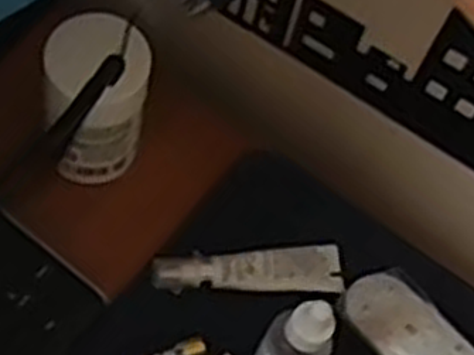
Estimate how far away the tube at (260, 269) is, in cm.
56.9
